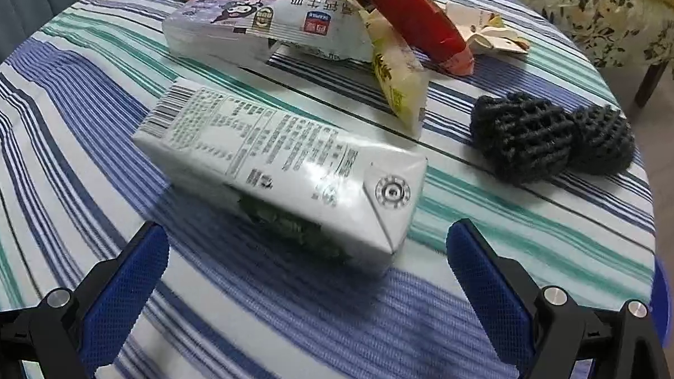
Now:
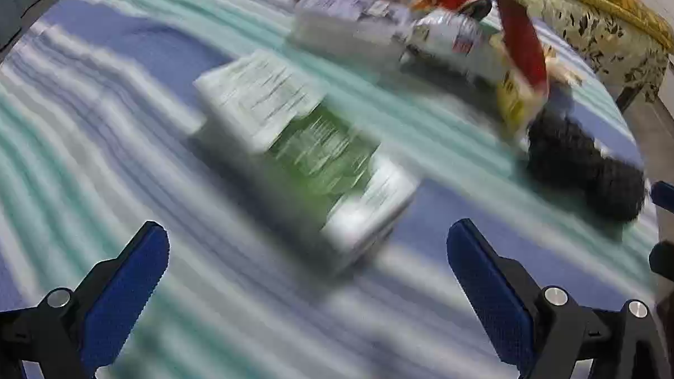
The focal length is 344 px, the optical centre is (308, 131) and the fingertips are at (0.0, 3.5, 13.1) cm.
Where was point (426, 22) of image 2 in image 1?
[272, 7]
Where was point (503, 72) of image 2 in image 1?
[373, 49]
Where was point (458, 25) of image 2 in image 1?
[311, 3]
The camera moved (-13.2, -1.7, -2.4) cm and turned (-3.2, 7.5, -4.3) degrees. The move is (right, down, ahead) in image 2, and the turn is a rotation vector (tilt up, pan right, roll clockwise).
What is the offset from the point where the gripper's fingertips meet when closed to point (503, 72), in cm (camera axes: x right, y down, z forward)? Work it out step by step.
In image 1: (373, 49)
Lens distortion: too large to triangulate
Depth ≈ 23.3 cm
Right of the camera ≈ 15.2 cm
Down from the camera ≈ -4.6 cm
From the fingertips = (right, down, depth) − fingertips = (15.2, -4.6, 23.3) − (0.0, 3.5, 13.1) = (15.2, -8.1, 10.2) cm
Between the fingers? no
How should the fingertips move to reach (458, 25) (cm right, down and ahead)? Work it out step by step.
In image 1: (311, 3)
Lens distortion: too large to triangulate
Depth ≈ 23.3 cm
Right of the camera ≈ 11.3 cm
Down from the camera ≈ -8.0 cm
From the fingertips = (right, down, depth) − fingertips = (11.3, -8.0, 23.3) − (0.0, 3.5, 13.1) = (11.3, -11.5, 10.2) cm
Between the fingers? no
